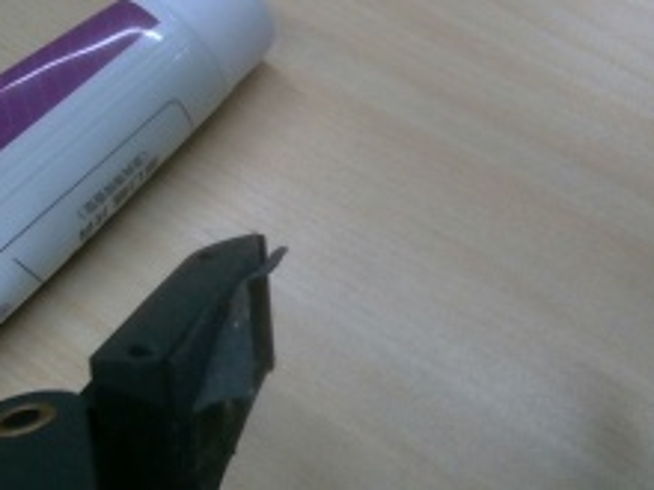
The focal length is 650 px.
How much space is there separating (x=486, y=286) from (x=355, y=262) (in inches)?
1.14

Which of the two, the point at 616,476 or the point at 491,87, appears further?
the point at 491,87

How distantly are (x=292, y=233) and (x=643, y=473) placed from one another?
8.7 centimetres

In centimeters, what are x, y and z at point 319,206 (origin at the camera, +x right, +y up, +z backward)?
(-0.1, 0.9, -15.0)

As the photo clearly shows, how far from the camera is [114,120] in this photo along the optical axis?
0.445ft

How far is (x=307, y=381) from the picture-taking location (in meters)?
0.132

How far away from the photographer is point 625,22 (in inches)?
6.56

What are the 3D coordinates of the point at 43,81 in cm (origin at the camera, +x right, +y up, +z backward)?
(-5.4, 3.2, -13.3)

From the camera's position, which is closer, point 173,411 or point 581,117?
point 173,411

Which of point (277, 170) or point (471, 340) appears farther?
point (277, 170)

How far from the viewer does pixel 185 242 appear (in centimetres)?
14.9

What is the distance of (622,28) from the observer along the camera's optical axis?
0.545 feet

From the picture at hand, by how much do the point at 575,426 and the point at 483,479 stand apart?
2.1cm

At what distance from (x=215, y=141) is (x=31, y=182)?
44 millimetres

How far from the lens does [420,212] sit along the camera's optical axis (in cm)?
14.6

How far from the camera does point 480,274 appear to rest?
13.8cm

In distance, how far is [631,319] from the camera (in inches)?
5.09

